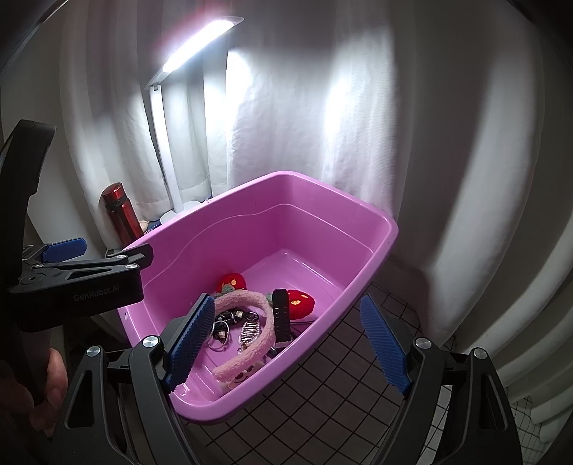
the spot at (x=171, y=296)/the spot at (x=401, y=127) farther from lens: The spot at (x=171, y=296).
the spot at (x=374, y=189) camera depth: 30.0 cm.
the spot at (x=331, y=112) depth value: 31.2 cm.
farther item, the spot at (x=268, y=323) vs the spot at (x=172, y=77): The spot at (x=172, y=77).
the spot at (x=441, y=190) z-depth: 26.1 cm.
